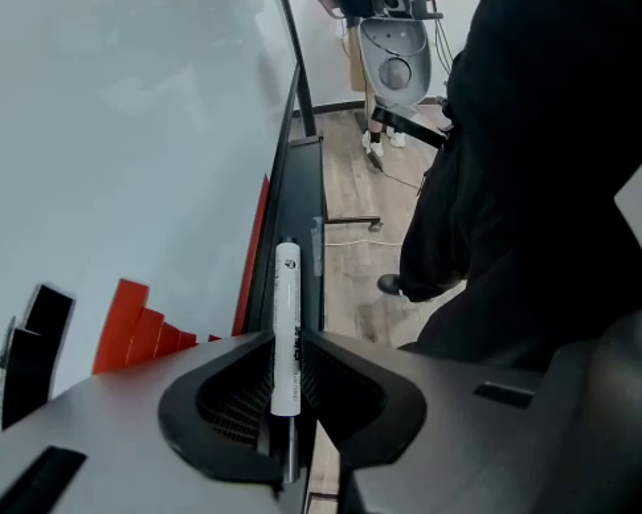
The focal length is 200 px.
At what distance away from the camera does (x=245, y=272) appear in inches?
4.79

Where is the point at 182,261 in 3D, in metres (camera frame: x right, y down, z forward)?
(-0.055, 0.003, 0.069)

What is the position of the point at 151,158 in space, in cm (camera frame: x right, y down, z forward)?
(-5.9, -3.4, 5.0)

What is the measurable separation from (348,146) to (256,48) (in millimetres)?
1412

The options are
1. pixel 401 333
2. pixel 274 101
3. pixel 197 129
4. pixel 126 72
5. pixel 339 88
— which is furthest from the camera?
pixel 339 88

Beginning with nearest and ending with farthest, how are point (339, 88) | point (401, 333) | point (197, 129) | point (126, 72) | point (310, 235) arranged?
1. point (126, 72)
2. point (197, 129)
3. point (310, 235)
4. point (401, 333)
5. point (339, 88)

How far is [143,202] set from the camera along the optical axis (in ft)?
0.161

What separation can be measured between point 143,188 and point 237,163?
7.5cm

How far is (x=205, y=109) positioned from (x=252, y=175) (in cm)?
6.1

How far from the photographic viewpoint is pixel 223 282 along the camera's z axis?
97mm

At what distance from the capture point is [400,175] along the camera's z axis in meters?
1.202

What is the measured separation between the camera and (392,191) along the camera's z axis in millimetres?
1157

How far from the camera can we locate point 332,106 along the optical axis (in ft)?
5.006

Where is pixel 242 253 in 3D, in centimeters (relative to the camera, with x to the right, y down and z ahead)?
(-4.9, -0.1, 11.9)

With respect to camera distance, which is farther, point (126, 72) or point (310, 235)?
point (310, 235)

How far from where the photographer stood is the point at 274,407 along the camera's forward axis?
104mm

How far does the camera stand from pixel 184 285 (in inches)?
2.75

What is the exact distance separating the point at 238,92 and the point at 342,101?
186.8 centimetres

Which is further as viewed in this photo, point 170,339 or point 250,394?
point 250,394

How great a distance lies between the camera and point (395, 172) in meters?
1.216

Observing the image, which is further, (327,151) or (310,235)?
(327,151)

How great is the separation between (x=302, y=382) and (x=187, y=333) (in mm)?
73

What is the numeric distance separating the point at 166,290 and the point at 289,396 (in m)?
0.092
